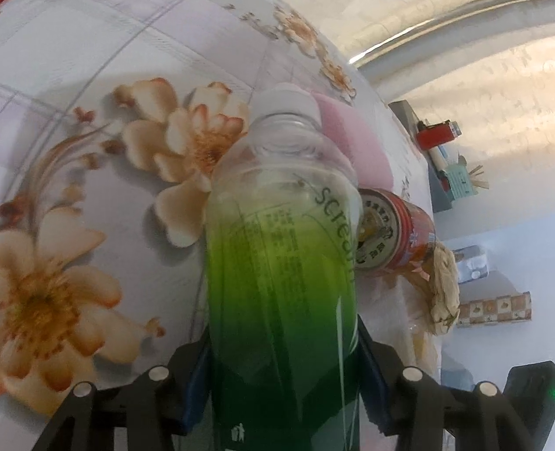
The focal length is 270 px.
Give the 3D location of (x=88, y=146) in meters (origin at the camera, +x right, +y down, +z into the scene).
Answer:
(-0.086, -0.039, 0.098)

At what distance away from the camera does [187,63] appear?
15.1 cm

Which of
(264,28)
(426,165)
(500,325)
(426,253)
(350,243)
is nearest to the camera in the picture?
(350,243)

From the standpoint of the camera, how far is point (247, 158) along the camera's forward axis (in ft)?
0.330

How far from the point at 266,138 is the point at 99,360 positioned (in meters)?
0.111

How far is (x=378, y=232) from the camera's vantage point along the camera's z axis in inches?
6.61

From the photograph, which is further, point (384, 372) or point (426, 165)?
point (426, 165)

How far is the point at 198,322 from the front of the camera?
0.116 meters

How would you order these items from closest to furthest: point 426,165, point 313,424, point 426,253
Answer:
point 313,424, point 426,253, point 426,165

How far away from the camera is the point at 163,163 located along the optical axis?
124 millimetres

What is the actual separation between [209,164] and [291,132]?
2.26 inches

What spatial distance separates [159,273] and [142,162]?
0.054m

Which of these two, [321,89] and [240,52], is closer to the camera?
[240,52]

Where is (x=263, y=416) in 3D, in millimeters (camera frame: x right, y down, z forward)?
(-5, 59, 69)

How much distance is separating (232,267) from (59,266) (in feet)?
0.232

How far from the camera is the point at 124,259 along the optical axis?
10.0 centimetres

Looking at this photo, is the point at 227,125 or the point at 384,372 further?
the point at 227,125

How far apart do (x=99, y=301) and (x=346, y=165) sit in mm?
115

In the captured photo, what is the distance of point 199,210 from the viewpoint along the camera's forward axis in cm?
13.2

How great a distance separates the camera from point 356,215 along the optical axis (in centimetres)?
9.9

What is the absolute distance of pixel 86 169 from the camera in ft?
0.314

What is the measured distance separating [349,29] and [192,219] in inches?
37.22

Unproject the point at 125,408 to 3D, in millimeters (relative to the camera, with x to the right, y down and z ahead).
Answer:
(-46, 52, 56)
